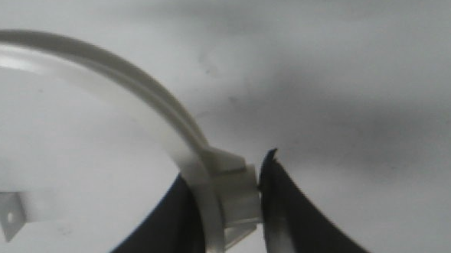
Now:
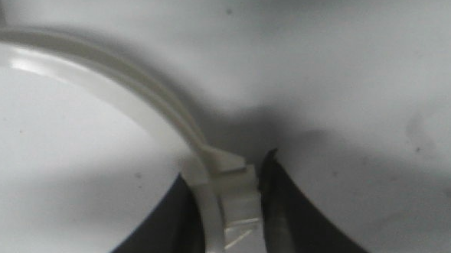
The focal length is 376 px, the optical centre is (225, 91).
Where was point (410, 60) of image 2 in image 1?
[194, 17]
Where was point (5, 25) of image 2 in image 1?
out of view
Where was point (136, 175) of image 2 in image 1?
[39, 92]
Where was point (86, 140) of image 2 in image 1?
[7, 70]
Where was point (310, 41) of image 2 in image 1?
[135, 7]
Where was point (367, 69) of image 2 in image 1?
[170, 23]
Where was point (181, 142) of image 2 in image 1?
moved
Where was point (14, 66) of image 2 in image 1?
moved
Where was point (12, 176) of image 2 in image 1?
out of view
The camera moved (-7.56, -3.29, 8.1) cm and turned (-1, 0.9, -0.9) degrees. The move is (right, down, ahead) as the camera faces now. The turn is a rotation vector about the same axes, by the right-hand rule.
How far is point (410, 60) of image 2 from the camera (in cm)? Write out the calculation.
Same point in image 1: (194, 17)
Lens distortion: small
Without the rotation = (194, 17) rotated by (1, -0.9, 0.9) degrees = (189, 10)
Disparity in x = 189 − 410 = -221 px
Pixels from centre = 189 − 225 = -36 px
Depth = (focal length × move right − pixels from centre × move ahead) / disparity = (376 × (-7.56) − (-36) × 8.1) / (-221) = (-2842.56 − (-291.6)) / (-221) = -2550.96 / (-221) = 11.5 cm
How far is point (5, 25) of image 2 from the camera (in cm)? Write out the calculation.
Same point in image 1: out of view, so can't triangulate
Depth by eye ≈ 11.3 cm
